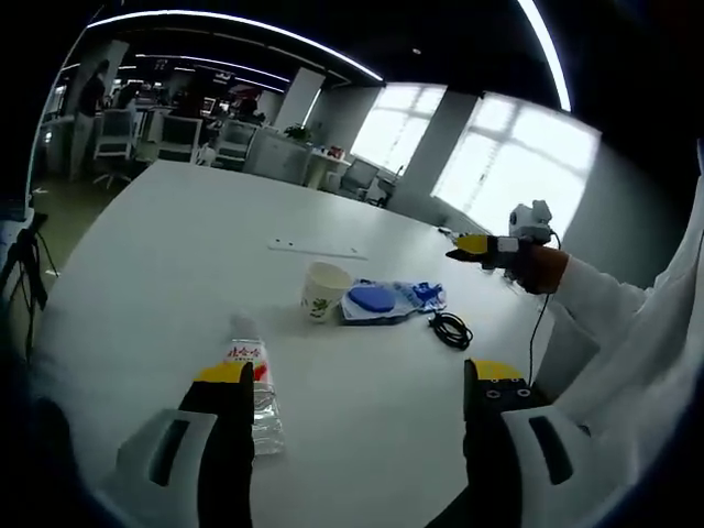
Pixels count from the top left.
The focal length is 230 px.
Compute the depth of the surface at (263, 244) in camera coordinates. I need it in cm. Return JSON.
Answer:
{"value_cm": 49.1}
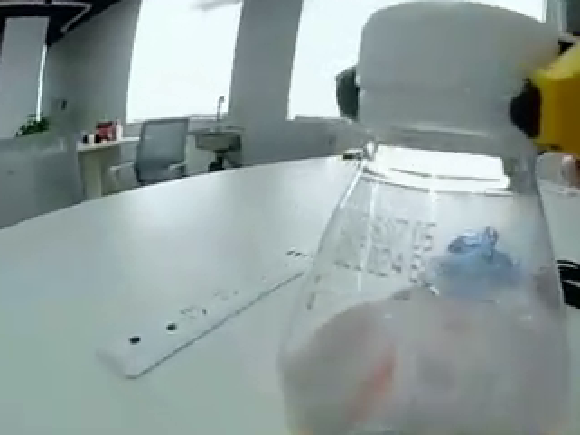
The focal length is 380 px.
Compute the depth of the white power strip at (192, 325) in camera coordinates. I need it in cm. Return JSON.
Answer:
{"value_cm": 29.8}
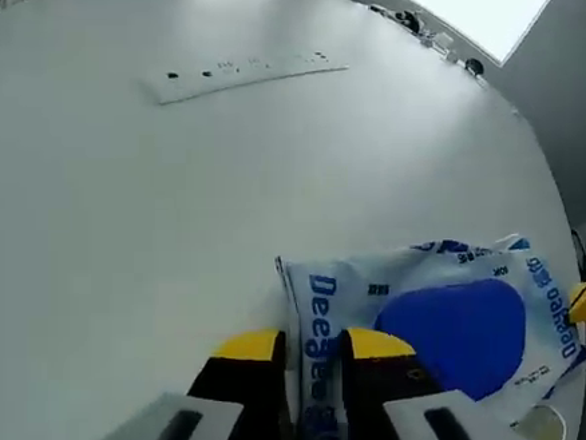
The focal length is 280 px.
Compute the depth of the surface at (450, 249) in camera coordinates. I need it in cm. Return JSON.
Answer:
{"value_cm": 17.3}
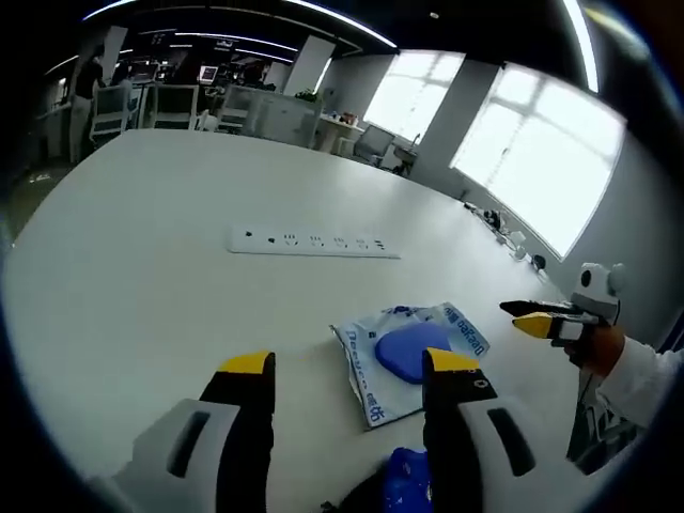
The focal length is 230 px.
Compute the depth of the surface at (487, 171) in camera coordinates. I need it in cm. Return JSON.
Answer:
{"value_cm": 206.6}
